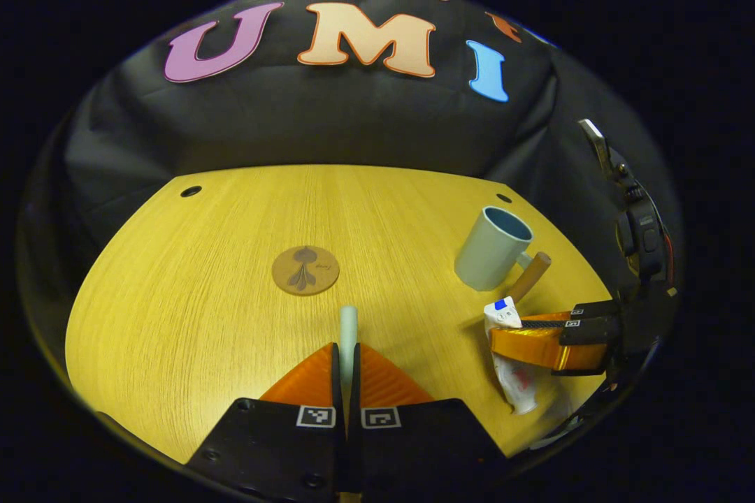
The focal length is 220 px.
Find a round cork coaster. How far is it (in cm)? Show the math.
Pixel: (304, 267)
Edge pixels: (272, 270), (338, 270)
Span in the image = 338 - 272 = 66 px
Real span ≈ 7.8 cm
Distance = focal length · real span / span in the image = 220 · 7.8 / 66 = 26.0 cm
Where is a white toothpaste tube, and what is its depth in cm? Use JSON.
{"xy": [500, 313], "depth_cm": 15.2}
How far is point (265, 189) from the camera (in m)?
0.413
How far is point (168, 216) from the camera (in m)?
0.321
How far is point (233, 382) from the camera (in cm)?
14.8
